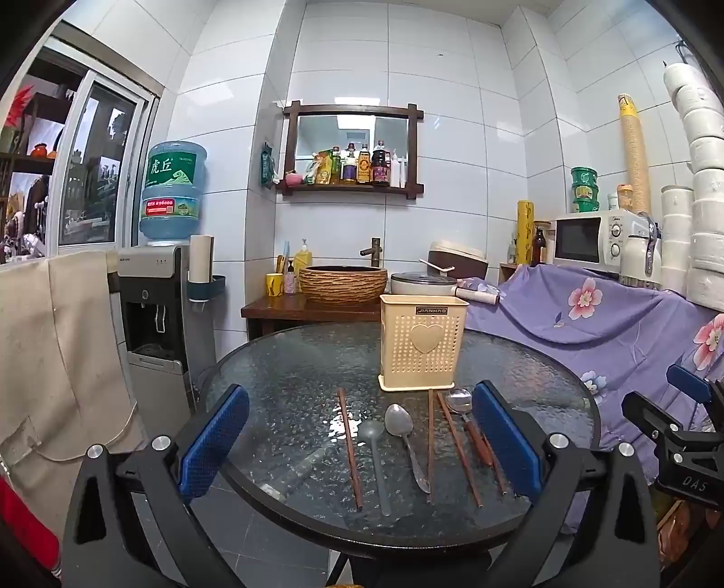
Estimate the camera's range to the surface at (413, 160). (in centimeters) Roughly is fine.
Approximately 134 cm
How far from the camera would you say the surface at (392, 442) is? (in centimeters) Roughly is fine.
Approximately 32 cm
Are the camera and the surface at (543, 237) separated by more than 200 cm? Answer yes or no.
No
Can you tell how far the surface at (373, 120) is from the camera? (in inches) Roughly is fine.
Approximately 52 in
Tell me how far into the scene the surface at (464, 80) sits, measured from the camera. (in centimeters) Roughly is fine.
Approximately 125 cm
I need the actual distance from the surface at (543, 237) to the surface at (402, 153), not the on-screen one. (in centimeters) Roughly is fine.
Approximately 88 cm
